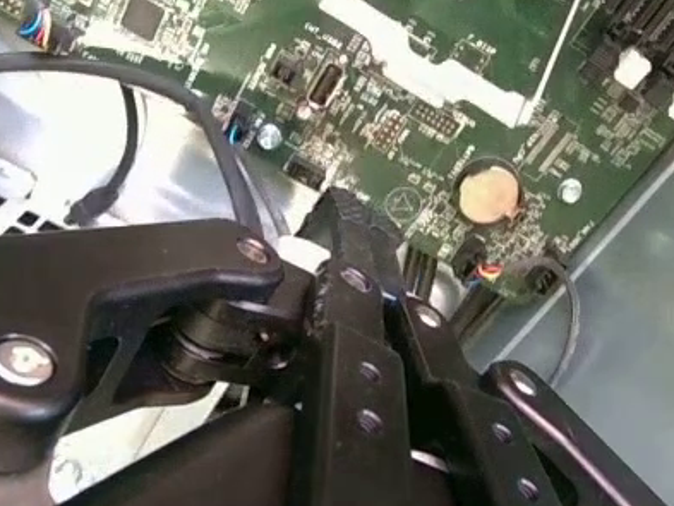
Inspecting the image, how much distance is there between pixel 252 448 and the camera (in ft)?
0.253

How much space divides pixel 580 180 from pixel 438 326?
0.122 metres

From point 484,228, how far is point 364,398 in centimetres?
16.2

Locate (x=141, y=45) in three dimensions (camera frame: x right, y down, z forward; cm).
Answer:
(-6.1, -6.5, 21.1)

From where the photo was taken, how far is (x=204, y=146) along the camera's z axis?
24.0 cm

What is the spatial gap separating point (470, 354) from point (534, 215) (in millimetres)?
65

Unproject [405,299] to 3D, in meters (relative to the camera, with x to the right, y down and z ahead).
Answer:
(0.013, 0.009, 0.134)

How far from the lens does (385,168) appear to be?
229mm

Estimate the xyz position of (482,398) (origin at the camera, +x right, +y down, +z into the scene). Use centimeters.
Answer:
(2.2, 2.2, 10.2)

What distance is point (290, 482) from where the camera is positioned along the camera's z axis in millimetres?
73

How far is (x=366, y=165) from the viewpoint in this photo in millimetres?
229

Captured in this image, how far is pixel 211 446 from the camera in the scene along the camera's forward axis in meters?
0.074

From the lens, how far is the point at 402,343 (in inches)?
4.79

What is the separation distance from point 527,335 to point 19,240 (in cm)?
19.7

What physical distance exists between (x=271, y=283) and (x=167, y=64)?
0.424 ft

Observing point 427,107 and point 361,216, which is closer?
point 361,216

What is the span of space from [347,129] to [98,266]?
0.145m

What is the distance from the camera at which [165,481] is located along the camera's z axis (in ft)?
0.219

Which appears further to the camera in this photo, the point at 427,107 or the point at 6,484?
the point at 427,107

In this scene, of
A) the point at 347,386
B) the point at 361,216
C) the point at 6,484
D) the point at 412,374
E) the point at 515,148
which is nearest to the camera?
the point at 6,484

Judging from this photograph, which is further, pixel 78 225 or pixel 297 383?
pixel 78 225

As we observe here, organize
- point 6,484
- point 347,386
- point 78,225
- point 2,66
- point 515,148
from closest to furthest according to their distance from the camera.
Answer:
1. point 6,484
2. point 347,386
3. point 2,66
4. point 515,148
5. point 78,225

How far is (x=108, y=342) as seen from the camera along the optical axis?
93mm
